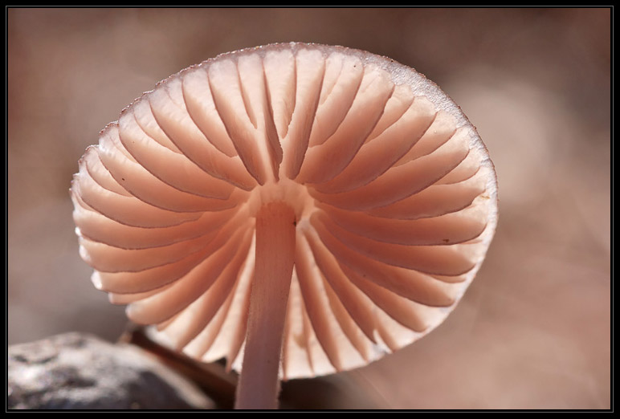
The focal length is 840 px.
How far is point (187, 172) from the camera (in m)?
0.045
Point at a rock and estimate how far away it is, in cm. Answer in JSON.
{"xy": [94, 376], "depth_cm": 5.4}
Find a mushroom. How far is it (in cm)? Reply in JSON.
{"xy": [286, 209], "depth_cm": 4.8}
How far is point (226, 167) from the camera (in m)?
0.045
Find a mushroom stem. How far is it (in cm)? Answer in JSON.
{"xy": [268, 306], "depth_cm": 4.6}
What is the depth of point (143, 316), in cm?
5.2
